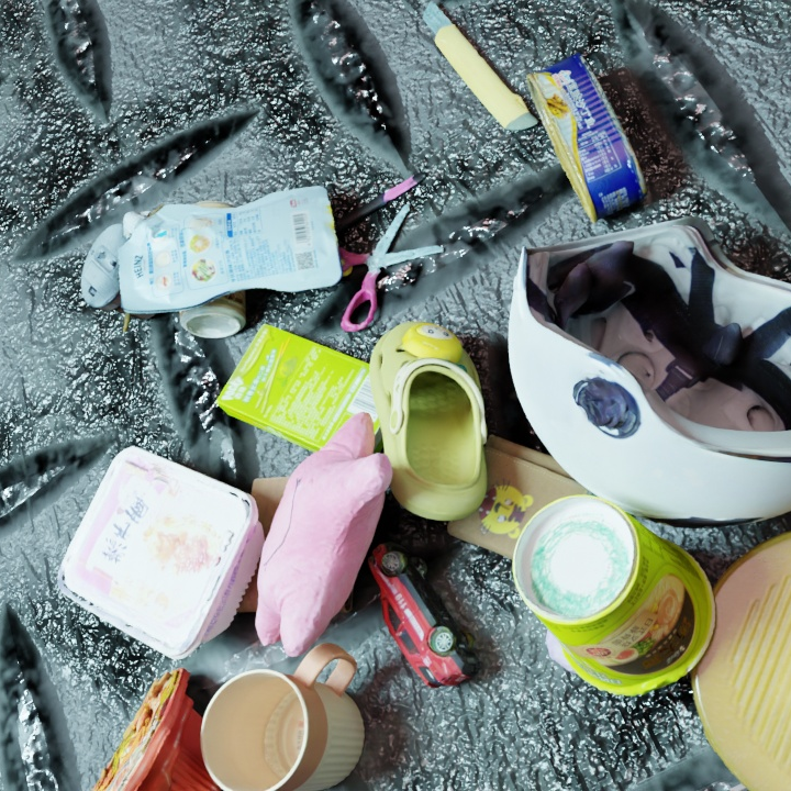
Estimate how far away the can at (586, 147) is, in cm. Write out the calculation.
Endpoints: (555, 64), (621, 211)
Physical span ≈ 13.4 cm
Span in pixels = √((621 − 555)² + (211 − 64)²) = 161 px
Focal length ≈ 1010 px
Depth = focal length × physical span ÷ span in pixels = 1010 × 13.4 ÷ 161 = 84.1 cm
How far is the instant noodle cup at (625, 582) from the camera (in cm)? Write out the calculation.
Endpoints: (518, 538), (700, 658)
Physical span ≈ 13.9 cm
Span in pixels = √((700 − 518)² + (658 − 538)²) = 218 px
Depth = focal length × physical span ÷ span in pixels = 1010 × 13.9 ÷ 218 = 64.4 cm
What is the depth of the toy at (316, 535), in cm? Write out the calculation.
Endpoints: (370, 418), (284, 650)
Physical span ≈ 18.6 cm
Span in pixels = √((370 − 284)² + (650 − 418)²) = 247 px
Depth = focal length × physical span ÷ span in pixels = 1010 × 18.6 ÷ 247 = 76.1 cm
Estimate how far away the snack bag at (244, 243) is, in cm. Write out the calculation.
Endpoints: (118, 267), (336, 235)
Physical span ≈ 19.3 cm
Span in pixels = √((336 − 118)² + (267 − 235)²) = 220 px
Depth = focal length × physical span ÷ span in pixels = 1010 × 19.3 ÷ 220 = 88.6 cm
